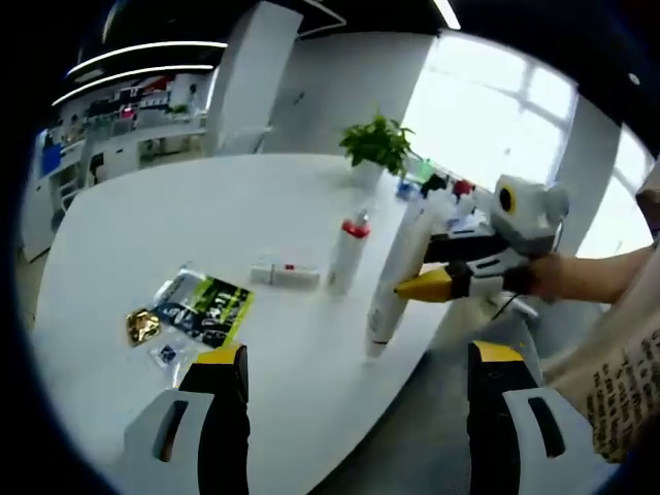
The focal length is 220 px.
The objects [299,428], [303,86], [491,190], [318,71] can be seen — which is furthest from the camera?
[303,86]

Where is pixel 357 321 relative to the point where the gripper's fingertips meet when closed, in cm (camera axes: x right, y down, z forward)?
(1.2, 6.1, 22.6)

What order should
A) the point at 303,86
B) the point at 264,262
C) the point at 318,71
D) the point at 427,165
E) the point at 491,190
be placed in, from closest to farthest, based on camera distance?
1. the point at 264,262
2. the point at 427,165
3. the point at 491,190
4. the point at 318,71
5. the point at 303,86

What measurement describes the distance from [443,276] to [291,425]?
0.755 feet

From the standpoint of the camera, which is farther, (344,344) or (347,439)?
(344,344)

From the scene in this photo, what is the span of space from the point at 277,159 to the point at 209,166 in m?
0.403

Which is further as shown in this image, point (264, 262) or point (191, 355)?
point (264, 262)

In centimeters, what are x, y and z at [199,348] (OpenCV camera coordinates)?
(-20.2, 12.5, 21.9)

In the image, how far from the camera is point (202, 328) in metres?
0.242

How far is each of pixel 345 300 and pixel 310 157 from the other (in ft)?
3.849

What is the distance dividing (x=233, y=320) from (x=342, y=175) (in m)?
0.959

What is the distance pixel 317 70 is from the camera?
2.233 metres

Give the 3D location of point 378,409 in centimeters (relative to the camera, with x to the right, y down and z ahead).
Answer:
(3.5, 20.2, 22.9)

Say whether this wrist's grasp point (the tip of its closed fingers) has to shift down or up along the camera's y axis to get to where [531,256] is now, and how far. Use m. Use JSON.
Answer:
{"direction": "up", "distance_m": 0.048}

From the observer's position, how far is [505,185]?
16.9cm

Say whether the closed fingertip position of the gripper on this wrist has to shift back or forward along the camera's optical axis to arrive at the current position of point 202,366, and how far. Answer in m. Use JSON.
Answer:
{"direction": "back", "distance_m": 0.055}

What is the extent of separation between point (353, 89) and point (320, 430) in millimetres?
2970

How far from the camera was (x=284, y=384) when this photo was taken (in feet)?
0.747

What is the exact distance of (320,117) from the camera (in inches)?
98.63

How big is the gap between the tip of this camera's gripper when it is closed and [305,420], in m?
0.168

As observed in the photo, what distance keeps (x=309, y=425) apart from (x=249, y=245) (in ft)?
1.167

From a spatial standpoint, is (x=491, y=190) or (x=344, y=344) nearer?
(x=344, y=344)

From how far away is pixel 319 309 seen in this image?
347 mm

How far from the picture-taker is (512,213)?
165mm

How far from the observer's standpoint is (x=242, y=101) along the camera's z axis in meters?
1.896

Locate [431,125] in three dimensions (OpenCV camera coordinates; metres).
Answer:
(0.849, -1.368, 1.922)

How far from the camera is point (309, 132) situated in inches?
105.55
